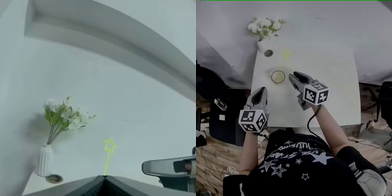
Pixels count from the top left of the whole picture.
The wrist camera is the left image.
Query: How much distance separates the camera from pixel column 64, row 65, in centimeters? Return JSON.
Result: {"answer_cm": 49.8}
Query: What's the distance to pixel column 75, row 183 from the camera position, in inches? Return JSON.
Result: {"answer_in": 3.1}
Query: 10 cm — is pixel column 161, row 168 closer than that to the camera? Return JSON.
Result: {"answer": false}
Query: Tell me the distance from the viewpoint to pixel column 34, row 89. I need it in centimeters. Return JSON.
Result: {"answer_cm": 44.6}
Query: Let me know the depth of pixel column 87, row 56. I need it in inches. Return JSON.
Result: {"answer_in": 21.0}
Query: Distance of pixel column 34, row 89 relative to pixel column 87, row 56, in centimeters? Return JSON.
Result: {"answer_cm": 28.5}
